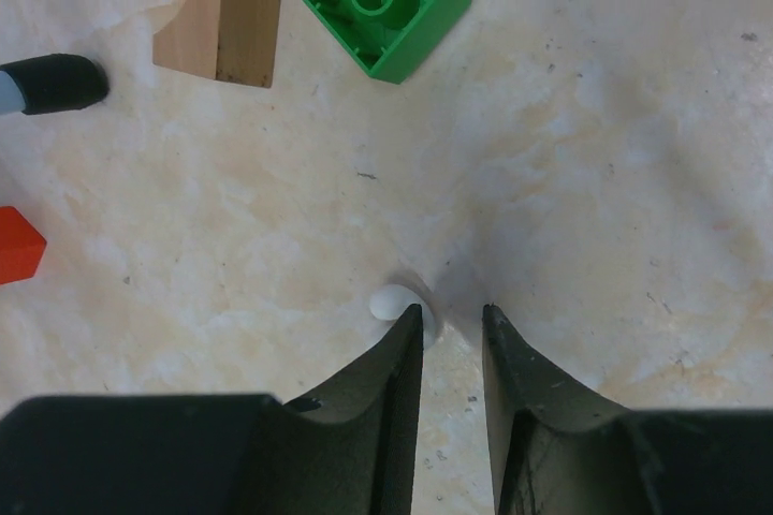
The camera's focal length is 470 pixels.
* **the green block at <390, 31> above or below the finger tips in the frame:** above
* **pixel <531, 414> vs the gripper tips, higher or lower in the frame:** lower
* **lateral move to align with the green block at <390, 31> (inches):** 0.7 left
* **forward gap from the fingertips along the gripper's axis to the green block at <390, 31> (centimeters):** 4.6
